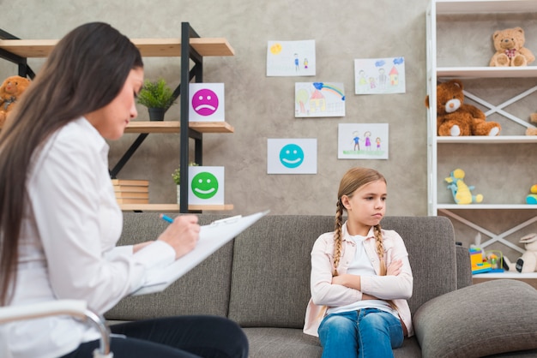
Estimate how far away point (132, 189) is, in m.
3.509
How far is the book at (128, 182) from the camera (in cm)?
352.3
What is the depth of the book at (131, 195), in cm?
352.1
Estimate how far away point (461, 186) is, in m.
3.582
